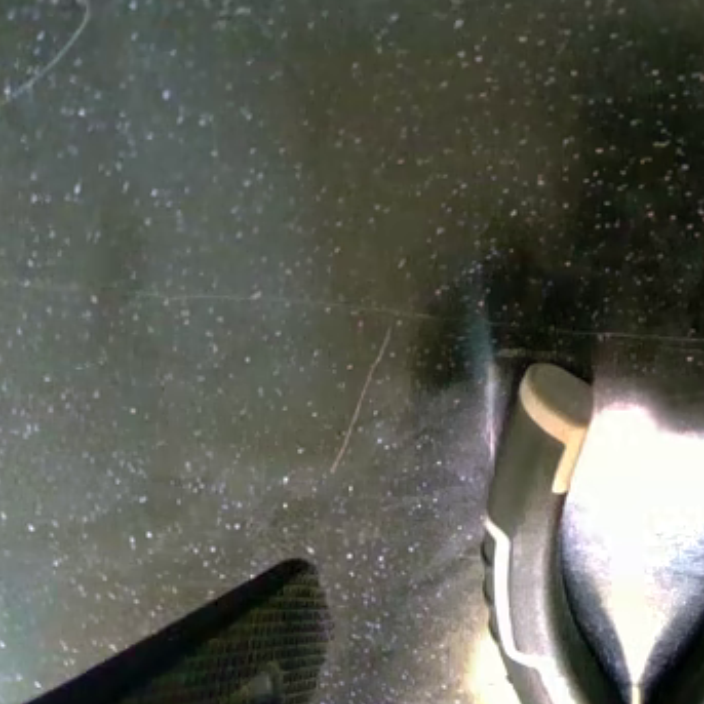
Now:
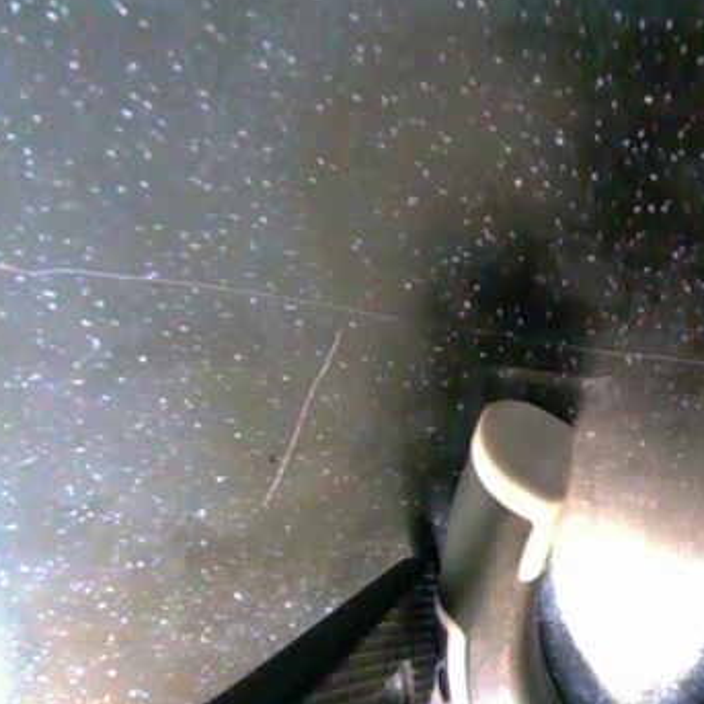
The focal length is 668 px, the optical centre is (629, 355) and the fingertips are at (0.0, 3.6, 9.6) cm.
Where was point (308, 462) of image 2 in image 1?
[366, 433]
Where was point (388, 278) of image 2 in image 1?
[424, 286]
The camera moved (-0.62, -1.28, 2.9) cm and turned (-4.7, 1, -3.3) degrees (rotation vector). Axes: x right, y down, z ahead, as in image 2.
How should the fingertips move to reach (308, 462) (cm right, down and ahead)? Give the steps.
Match in image 1: (366, 433)
Lens distortion: small
Without the rotation = (366, 433) rotated by (4.7, -1, 3.3) degrees = (351, 363)
Shift in y = 363 - 462 = -99 px
Pixels from centre = 363 - 355 = 8 px
Depth = (focal length · move down - pixels from centre · move ahead) / shift = (668 · (-1.28) - 8 · 2.9) / (-99) = (-855.04 - 23.2) / (-99) = -878.24 / (-99) = 8.9 cm
Right of the camera = (x - centre x) · depth / focal length = (308 - 629) · 8.9 / 668 = -4.3 cm
Down from the camera = (y - centre y) · depth / focal length = (462 - 355) · 8.9 / 668 = 1.4 cm
From the fingertips = (right, down, depth) - fingertips = (-4.3, 1.4, 8.9) - (0.0, 3.6, 9.6) = (-4.3, -2.2, -0.7) cm
If I closed now, would that point be between the fingertips? no
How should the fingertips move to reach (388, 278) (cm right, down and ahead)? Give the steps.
Match in image 1: (424, 286)
Lens distortion: small
Without the rotation = (424, 286) rotated by (4.7, -1, 3.3) degrees = (414, 217)
Shift in y = 217 - 278 = -61 px
Pixels from centre = 217 - 355 = -138 px
Depth = (focal length · move down - pixels from centre · move ahead) / shift = (668 · (-1.28) - (-138) · 2.9) / (-61) = (-855.04 - (-400.2)) / (-61) = -454.84 / (-61) = 7.5 cm
Right of the camera = (x - centre x) · depth / focal length = (388 - 629) · 7.5 / 668 = -2.7 cm
Down from the camera = (y - centre y) · depth / focal length = (278 - 355) · 7.5 / 668 = -0.9 cm
From the fingertips = (right, down, depth) - fingertips = (-2.7, -0.9, 7.5) - (0.0, 3.6, 9.6) = (-2.7, -4.5, -2.1) cm
If I closed now, would that point be between the fingertips? no
